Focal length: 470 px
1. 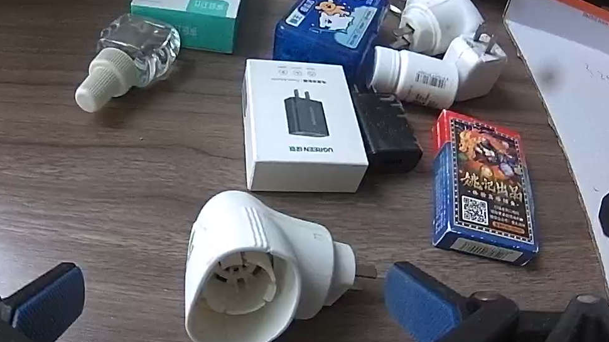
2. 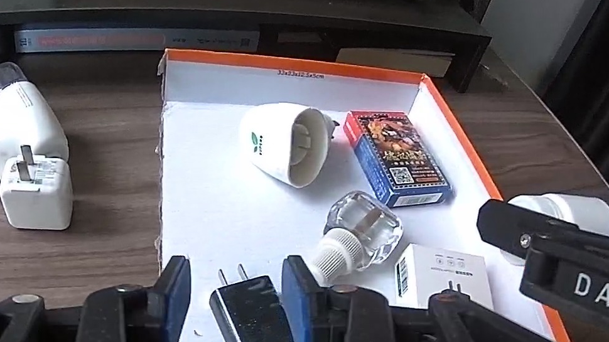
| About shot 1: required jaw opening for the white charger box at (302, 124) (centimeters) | 6.0 |
